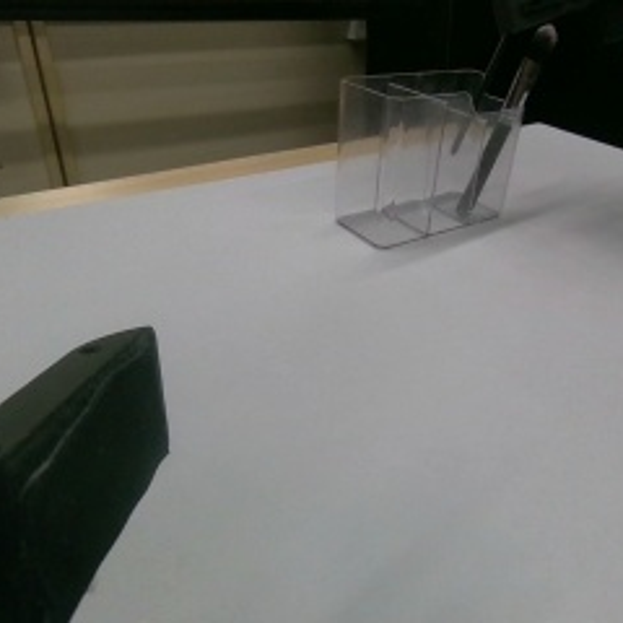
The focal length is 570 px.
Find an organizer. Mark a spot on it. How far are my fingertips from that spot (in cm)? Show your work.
Where the fingertips would meet: at (417, 349), depth ≈ 11.4 cm
Organizer: at (398, 170), depth ≈ 35.7 cm
Ahead = object depth − fingertip depth = 35.7 − 11.4 = 24.3 cm
Right of the fingertips ≈ 0.9 cm
Down from the fingertips ≈ -9.8 cm
Total distance = √(ahead² + right² + down²) = √(24.3² + 0.9² + (-9.8)²) = 26.2 cm
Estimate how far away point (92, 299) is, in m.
0.31
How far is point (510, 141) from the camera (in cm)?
40.9
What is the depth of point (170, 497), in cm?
20.4
